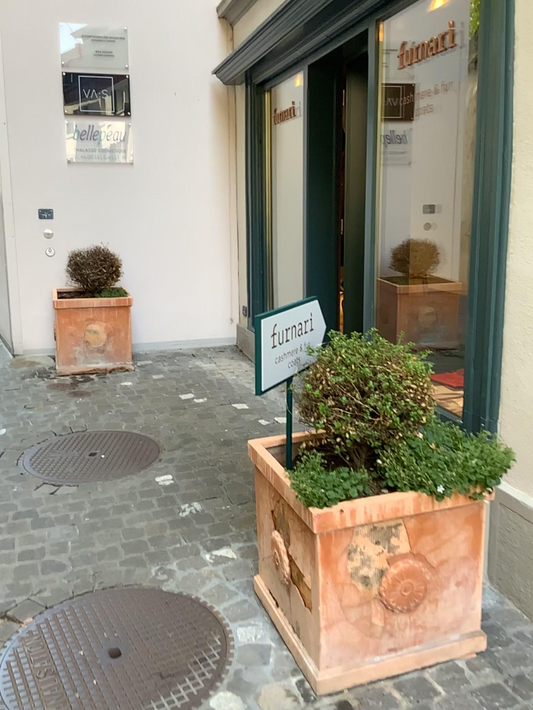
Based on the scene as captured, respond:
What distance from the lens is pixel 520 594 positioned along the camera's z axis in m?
2.37

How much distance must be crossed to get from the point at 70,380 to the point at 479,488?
3.51 meters

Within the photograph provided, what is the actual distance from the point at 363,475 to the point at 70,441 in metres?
2.30

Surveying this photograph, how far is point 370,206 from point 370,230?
12 centimetres

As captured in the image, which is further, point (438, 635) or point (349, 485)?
point (438, 635)

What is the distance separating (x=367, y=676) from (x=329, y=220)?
2.94 meters

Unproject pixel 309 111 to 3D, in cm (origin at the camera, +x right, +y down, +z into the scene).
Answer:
(26, -150, 445)

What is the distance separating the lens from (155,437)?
13.0 ft

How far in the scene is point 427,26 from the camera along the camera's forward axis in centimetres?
291

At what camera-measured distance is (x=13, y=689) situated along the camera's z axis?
2.10m

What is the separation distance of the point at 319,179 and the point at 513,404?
8.08ft

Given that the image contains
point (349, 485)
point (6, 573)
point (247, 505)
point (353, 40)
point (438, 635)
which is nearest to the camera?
point (349, 485)

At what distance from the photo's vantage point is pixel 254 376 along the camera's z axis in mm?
2071

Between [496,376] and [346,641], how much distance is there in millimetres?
994

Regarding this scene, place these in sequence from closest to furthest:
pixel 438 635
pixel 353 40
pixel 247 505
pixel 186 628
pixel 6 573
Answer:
pixel 438 635
pixel 186 628
pixel 6 573
pixel 247 505
pixel 353 40

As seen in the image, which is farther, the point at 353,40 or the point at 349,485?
the point at 353,40

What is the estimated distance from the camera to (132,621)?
7.84ft

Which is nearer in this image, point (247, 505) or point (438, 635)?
point (438, 635)

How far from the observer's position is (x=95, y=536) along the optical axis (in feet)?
9.57

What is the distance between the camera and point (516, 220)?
2.30 m

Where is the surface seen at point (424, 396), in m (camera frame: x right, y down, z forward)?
(0.46, 0.12, 2.12)

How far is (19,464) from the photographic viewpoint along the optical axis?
3596 millimetres

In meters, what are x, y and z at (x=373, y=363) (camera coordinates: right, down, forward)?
(0.31, 0.02, 2.09)
